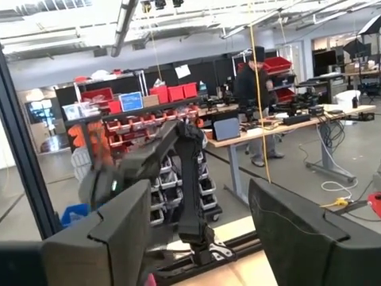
**Question:** What is the depth value of the point at (237, 24)? I need it in feet. Format: JSON
**Answer:** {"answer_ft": 16.2}

**Question:** Need depth of the point at (248, 157) from the camera. I need it in feet. Format: JSON
**Answer:** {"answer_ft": 13.4}

**Question:** For the point at (282, 177) and the point at (159, 202), how much farther from the camera is the first? I need it in feet. Format: JSON
**Answer:** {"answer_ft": 3.0}

**Question:** please estimate depth for the point at (84, 106)
I need it in feet. Format: JSON
**Answer:** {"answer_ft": 8.3}

**Question:** distance camera the point at (37, 98)
I need it in feet. Format: JSON
**Answer:** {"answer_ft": 14.5}

